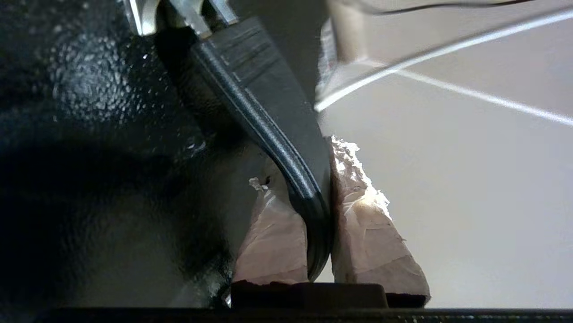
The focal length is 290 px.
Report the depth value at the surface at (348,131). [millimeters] 491
